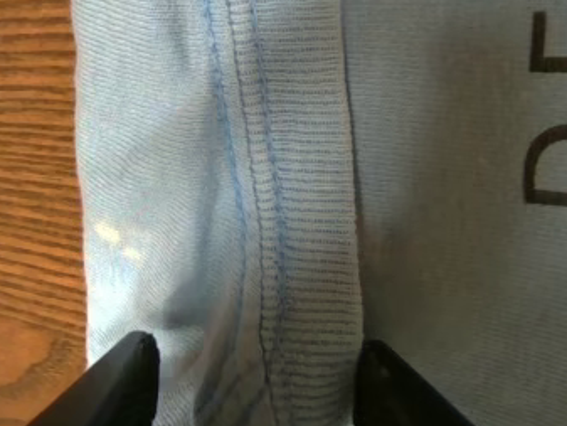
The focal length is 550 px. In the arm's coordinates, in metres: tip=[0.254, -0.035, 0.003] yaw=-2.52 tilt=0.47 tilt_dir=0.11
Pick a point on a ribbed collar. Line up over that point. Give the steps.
Ribbed collar: at (291, 169)
Going straight down, the gripper lands at: (254, 362)
Offset right in the picture ≈ 0.004 m
Offset up in the picture ≈ 0.034 m
Picture right, in the arm's axes = (cos(yaw), sin(yaw)) = (cos(-2.52), sin(-2.52)) = (-0.813, -0.582)
Picture up, in the arm's axes = (-sin(yaw), cos(yaw)) = (0.582, -0.813)
Move = offset right × picture right + offset up × picture up = 0.004 × (-0.813, -0.582) + 0.034 × (0.582, -0.813) = (0.017, -0.030) m
Target = tip + move = (0.254, -0.035) + (0.017, -0.030) = (0.271, -0.065) m
Distance to move = √(0.017² + (-0.030)²) = 0.034 m
Lined up to begin with (within 0.02 m)? 0.034 ≥ 0.02, so no
